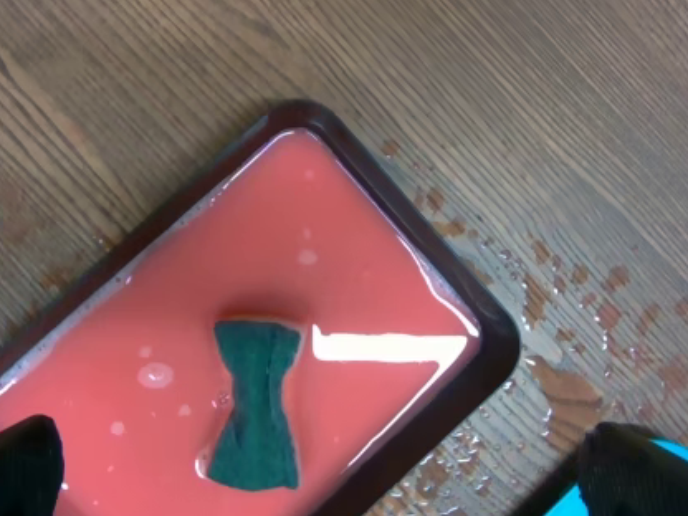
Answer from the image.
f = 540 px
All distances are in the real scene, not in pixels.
Operator: How long would a straight line from the spot at pixel (x=496, y=219) to the spot at pixel (x=235, y=131) be? Round it. Tell me briefly.
Robot: Estimated: 16 centimeters.
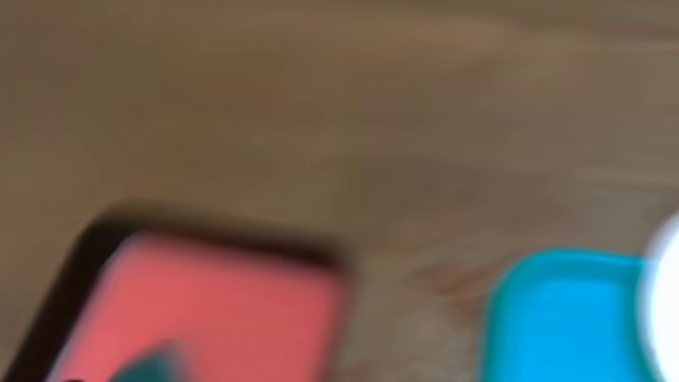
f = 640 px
Operator: How long would a straight line from the spot at pixel (x=436, y=169) to the spot at pixel (x=348, y=222) be? Round it. Tell me briefly.
Robot: Estimated: 8 centimeters.
